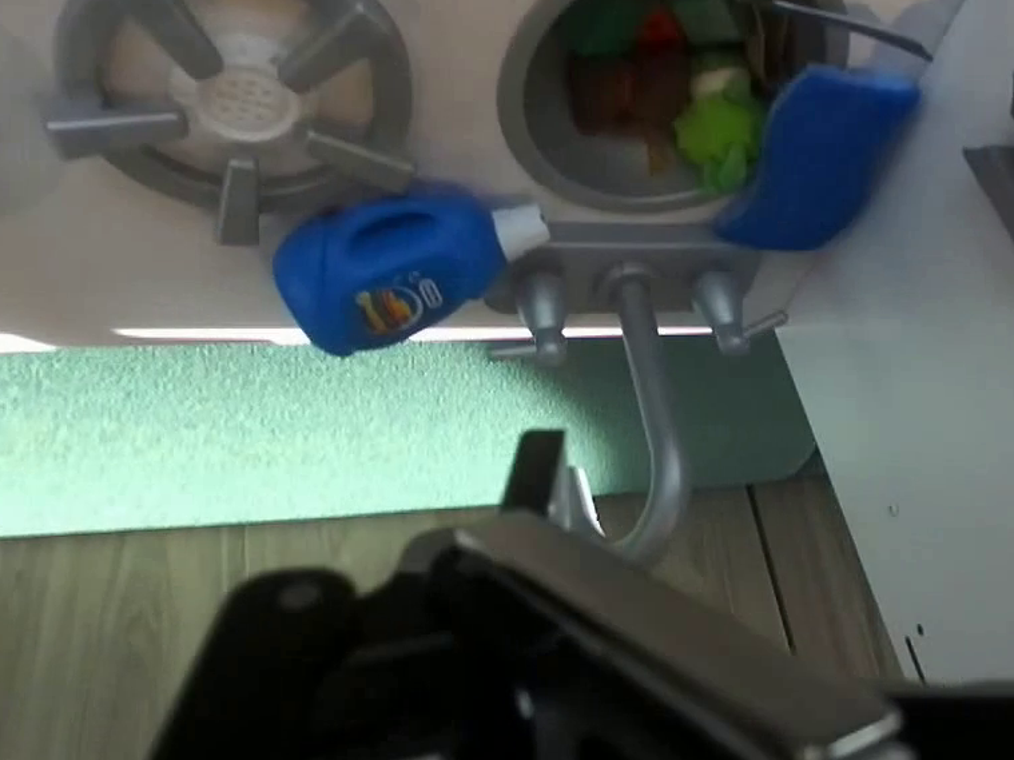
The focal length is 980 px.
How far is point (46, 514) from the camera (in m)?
0.745
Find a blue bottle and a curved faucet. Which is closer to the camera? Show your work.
Blue bottle: at (390, 265), depth ≈ 41.8 cm
Curved faucet: at (657, 420), depth ≈ 46.9 cm
Compare the depths: 41.8 < 46.9
Closer to the camera: blue bottle
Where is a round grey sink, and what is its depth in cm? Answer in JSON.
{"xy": [517, 98], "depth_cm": 40.9}
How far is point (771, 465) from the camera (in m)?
0.939
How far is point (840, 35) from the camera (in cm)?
43.6
